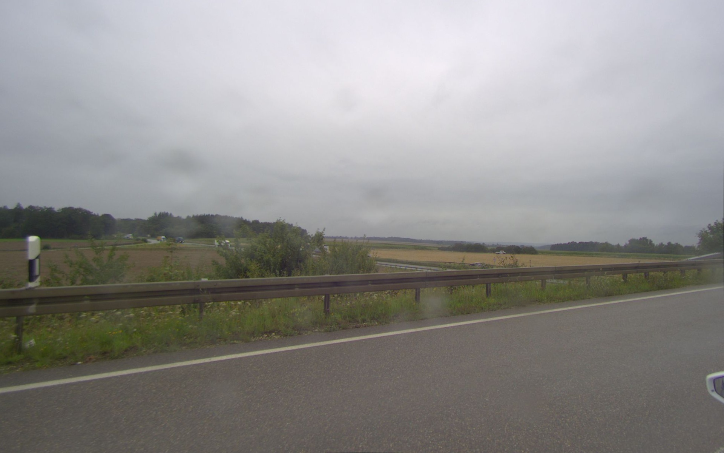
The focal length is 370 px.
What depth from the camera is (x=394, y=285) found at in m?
6.76

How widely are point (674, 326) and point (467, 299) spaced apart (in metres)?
3.38

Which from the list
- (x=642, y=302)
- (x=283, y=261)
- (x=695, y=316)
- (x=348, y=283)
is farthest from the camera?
(x=283, y=261)

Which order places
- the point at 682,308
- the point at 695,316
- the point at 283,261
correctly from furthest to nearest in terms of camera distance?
1. the point at 283,261
2. the point at 682,308
3. the point at 695,316

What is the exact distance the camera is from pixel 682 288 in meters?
9.95

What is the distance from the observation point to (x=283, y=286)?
569cm

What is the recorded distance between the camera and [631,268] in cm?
1111

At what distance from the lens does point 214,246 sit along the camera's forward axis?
39.2 feet

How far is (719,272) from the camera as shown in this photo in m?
14.1

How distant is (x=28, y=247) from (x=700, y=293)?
1335 cm

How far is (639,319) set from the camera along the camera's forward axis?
6.26 metres

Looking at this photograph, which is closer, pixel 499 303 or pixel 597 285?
pixel 499 303

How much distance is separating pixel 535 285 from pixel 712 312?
10.4ft

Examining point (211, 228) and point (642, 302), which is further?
point (211, 228)

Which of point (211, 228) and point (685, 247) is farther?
point (685, 247)

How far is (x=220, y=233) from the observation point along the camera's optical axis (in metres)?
11.7

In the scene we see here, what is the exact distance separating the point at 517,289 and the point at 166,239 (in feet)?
24.7

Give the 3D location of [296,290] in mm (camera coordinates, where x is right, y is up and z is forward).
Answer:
(-1046, -902, 5711)

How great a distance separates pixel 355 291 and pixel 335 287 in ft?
3.65

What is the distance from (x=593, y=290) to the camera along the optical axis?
9.38 meters

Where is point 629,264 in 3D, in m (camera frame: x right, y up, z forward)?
(7.75, -1.00, 10.87)

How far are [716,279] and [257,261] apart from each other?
14.9 m

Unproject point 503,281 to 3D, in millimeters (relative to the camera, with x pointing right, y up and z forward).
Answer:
(3343, -1211, 8932)
